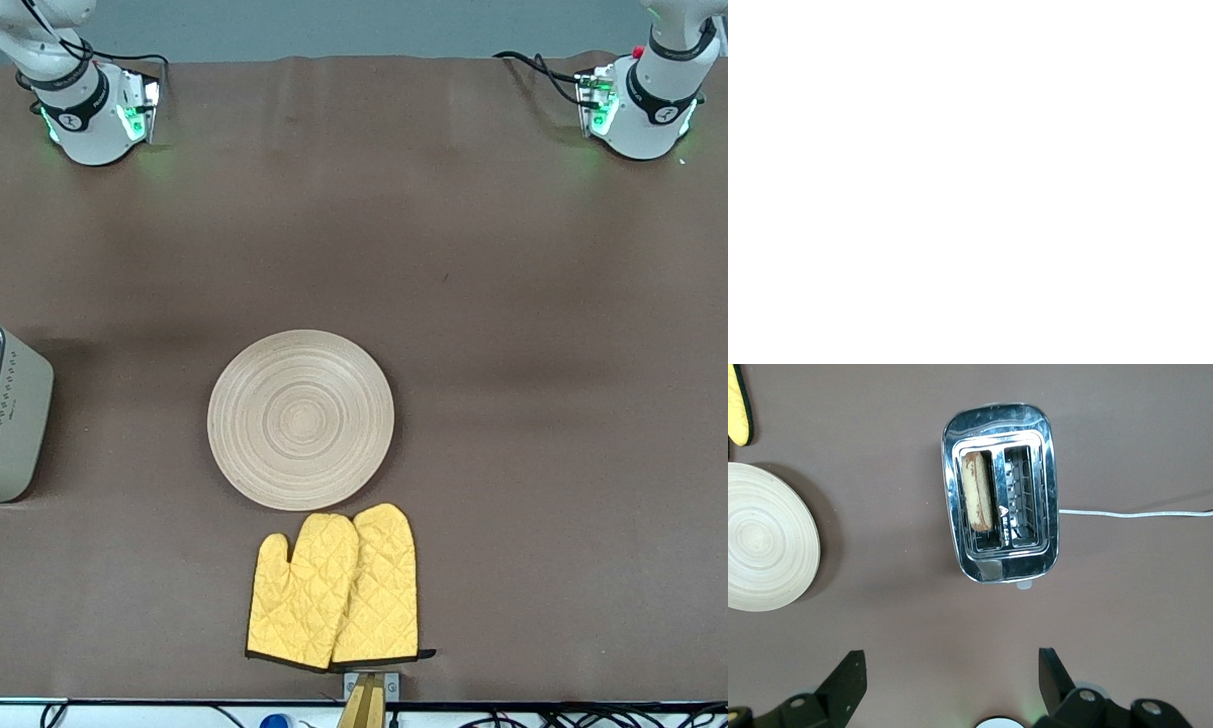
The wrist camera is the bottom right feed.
Prompt: The point at <1079, 531>: how much farther than the bread at <979, 490>?
a. 30 centimeters
b. 19 centimeters
Response: b

Prompt: Who is nearer to the camera, the toaster at <1001, 493> or the point at <778, 653>?
a. the point at <778, 653>
b. the toaster at <1001, 493>
Response: b

Prompt: How big is the depth gap between the point at <741, 626> and the point at <788, 408>?
a. 11 centimeters
b. 17 centimeters
Response: a

Prompt: Need depth of the point at <827, 558> from the camera.
a. 142 centimeters
b. 42 centimeters
c. 94 centimeters
d. 63 centimeters
Response: d

